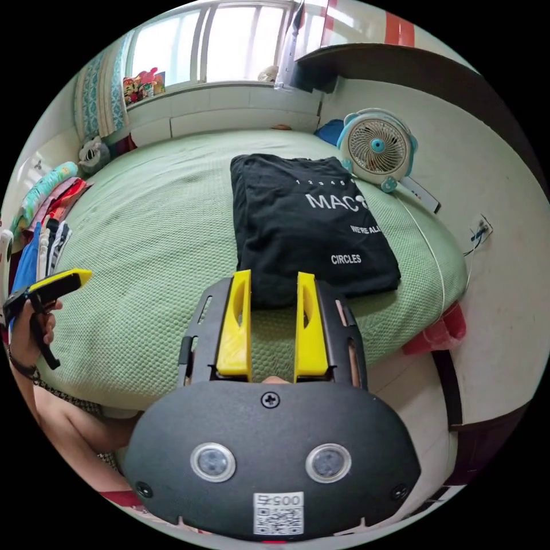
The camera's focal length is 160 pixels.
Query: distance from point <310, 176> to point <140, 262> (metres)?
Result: 0.388 m
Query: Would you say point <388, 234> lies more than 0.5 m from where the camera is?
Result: no
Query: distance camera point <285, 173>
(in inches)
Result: 11.5 in
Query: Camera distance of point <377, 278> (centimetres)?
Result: 23.6 cm
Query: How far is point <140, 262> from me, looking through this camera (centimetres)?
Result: 23.5 cm
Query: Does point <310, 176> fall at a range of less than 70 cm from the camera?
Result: yes
